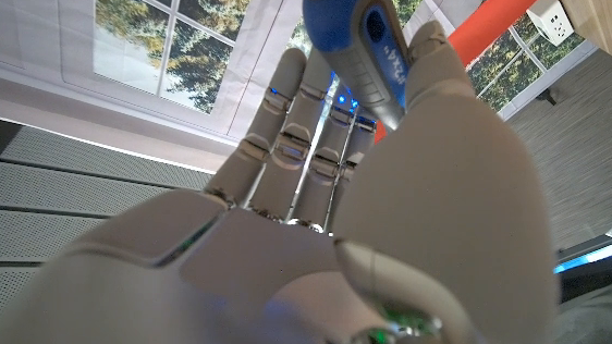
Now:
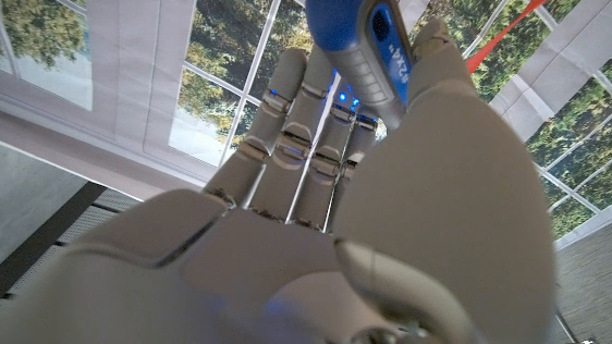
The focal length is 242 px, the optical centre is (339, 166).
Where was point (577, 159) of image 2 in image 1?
[475, 74]
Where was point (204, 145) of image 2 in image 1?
[136, 71]
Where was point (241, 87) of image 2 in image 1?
[168, 3]
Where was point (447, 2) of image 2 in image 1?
out of view
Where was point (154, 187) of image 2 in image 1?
[85, 122]
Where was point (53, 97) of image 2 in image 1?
out of view
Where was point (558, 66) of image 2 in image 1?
out of view
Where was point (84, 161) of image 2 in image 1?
out of view
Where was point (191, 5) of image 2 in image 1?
out of view
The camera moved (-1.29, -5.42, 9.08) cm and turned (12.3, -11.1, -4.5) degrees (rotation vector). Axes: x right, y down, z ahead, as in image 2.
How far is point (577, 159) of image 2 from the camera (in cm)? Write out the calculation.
Same point in image 1: (475, 74)
Lens distortion: small, but non-square pixels can throw off triangulation
Depth ≈ 60.9 cm
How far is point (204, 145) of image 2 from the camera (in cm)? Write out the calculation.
Same point in image 1: (136, 71)
Lens distortion: small, but non-square pixels can throw off triangulation
Depth ≈ 55.7 cm
